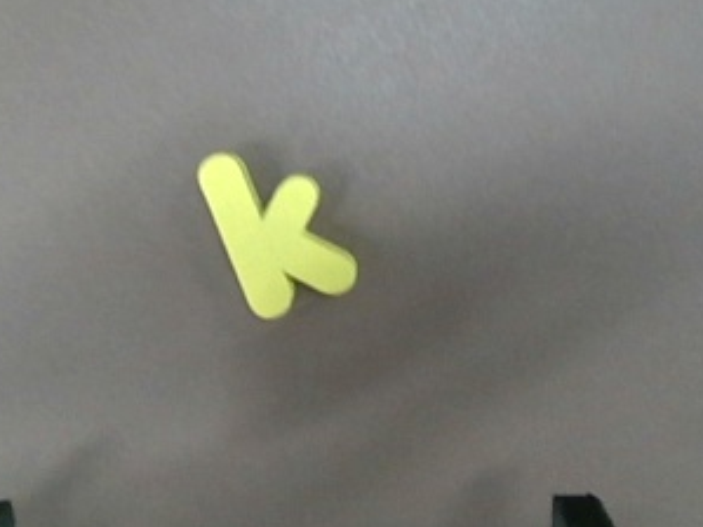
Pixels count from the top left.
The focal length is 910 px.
Camera distance of the point at (x=429, y=443)?
A) 7.5 inches
B) 12.5 inches
A)

From the camera, how far is the point at (x=504, y=471)?
A) 3.5 inches
B) 34.2 inches
C) 16.0 inches
D) 7.5 inches
D)

How far does the point at (x=440, y=370) lie from the point of view of this shot?
A) 7.4 inches
B) 13.3 inches
A)

Tell me how far into the scene the point at (x=551, y=467) sits, measured from the camera.
A) 7.5 inches
B) 16.1 inches
A)

The point at (x=236, y=387) is how far from the camera?
A) 7.5 inches
B) 2.3 inches
C) 3.4 inches
D) 5.0 inches
A)

Looking at this photo, what's the depth of the point at (x=396, y=450)?
A) 1.8 inches
B) 2.8 inches
C) 7.5 inches
D) 4.6 inches
C)

How distant is the point at (x=504, y=471) from the point at (x=429, y=443) (inches)?
0.6 inches

Measure the point at (x=551, y=467) to the point at (x=236, y=387), straight line.
A) 1.8 inches
B) 2.6 inches
C) 1.3 inches
B)

